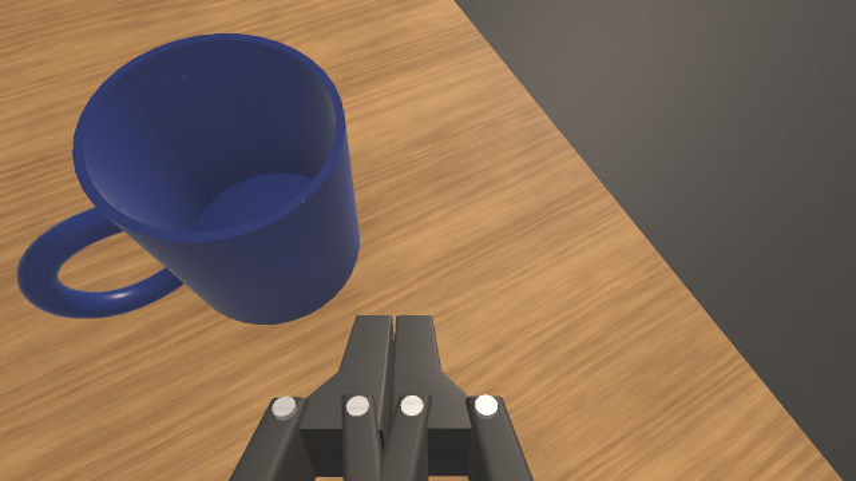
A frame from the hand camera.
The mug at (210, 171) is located 13.8 cm from the end effector's fingertips.
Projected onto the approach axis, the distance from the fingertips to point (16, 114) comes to 14.9 cm.
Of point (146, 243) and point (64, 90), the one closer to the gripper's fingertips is point (146, 243).
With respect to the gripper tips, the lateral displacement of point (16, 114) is 20.6 cm to the left.
